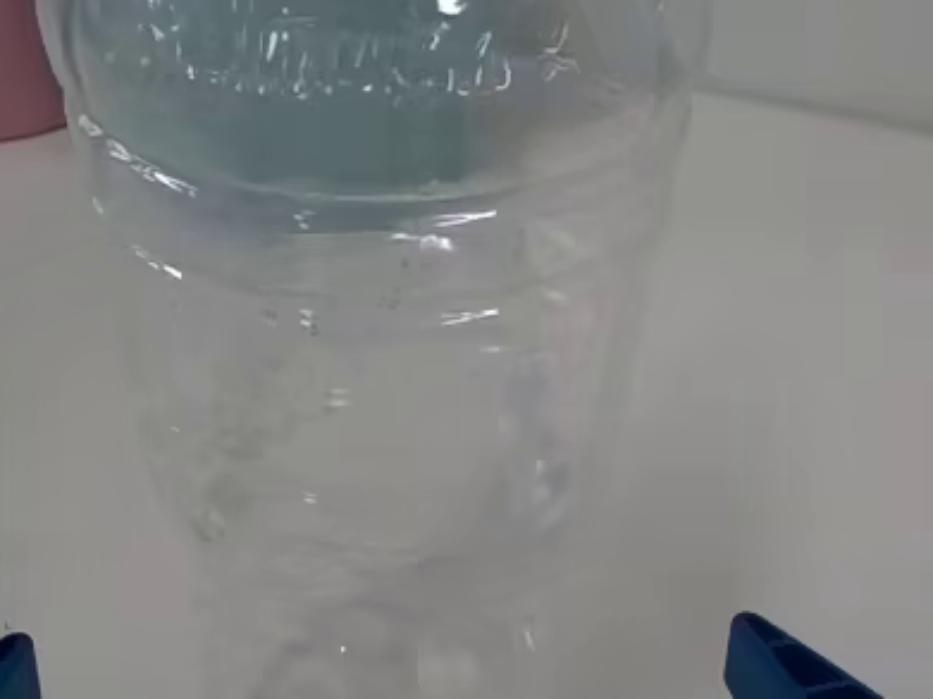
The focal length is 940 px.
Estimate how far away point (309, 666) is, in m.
0.21
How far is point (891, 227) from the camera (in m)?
0.34
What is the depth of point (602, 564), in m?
0.23
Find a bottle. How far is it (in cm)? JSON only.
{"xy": [387, 328], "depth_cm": 27.2}
